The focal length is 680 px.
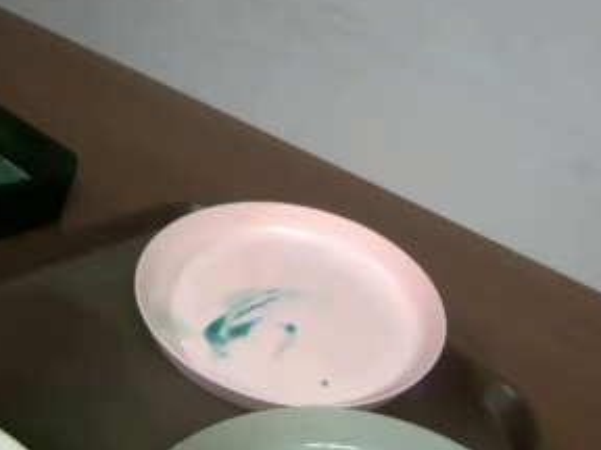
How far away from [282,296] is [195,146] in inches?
10.15

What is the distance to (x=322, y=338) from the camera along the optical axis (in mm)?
408

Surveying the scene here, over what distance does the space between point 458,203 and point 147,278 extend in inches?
13.67

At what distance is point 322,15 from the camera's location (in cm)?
65.5

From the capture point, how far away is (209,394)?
35.8 centimetres

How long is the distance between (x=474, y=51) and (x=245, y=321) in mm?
340

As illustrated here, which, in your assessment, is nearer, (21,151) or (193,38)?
(21,151)

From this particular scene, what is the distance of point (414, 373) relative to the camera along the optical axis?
0.386m

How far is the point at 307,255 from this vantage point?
1.552 feet

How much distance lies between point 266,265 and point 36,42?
0.488 m

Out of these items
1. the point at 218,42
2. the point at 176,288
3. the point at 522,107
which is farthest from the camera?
the point at 218,42

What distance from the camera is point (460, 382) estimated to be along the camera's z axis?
0.425 metres

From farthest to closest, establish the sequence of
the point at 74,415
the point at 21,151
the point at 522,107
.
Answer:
the point at 522,107
the point at 21,151
the point at 74,415

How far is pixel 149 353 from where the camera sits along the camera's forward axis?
0.373 m

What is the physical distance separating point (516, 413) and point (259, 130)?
41.7 cm

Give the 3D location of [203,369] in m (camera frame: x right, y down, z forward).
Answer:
(-0.052, 0.078, 0.365)

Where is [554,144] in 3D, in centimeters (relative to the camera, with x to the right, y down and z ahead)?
(22.1, -7.0, 58.5)

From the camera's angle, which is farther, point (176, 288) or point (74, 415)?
point (176, 288)

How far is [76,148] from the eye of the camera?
57.0cm

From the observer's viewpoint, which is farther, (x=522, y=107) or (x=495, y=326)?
(x=522, y=107)

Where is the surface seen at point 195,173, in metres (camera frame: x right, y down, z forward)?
(-0.091, -0.044, 0.589)

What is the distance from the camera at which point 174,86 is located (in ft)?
2.514

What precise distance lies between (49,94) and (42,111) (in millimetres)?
45
